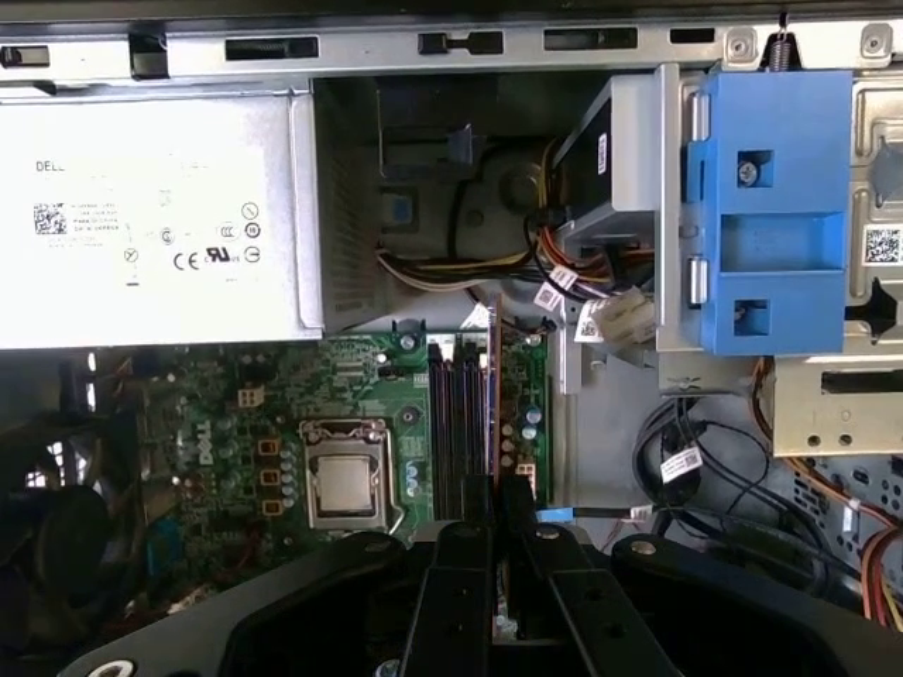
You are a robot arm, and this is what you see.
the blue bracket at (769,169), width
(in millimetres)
41 mm
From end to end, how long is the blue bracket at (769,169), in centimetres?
8.1 cm
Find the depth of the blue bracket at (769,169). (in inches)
6.4 in
